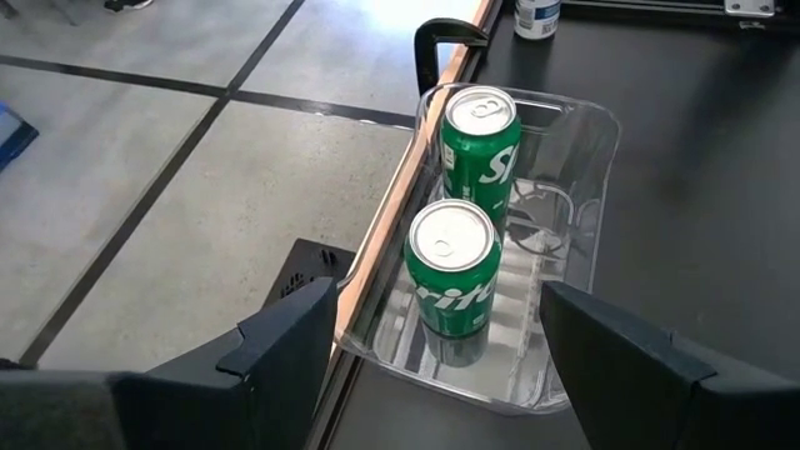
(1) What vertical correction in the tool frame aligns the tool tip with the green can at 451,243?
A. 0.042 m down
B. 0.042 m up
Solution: A.
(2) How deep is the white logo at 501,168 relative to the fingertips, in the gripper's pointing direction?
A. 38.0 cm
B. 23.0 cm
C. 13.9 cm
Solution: B.
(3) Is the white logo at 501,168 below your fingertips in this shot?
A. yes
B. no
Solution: B.
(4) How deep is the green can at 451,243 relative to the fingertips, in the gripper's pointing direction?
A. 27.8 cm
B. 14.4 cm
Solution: B.
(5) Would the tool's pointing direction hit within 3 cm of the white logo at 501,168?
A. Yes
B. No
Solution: B.
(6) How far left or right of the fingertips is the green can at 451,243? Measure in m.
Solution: 0.020 m to the right
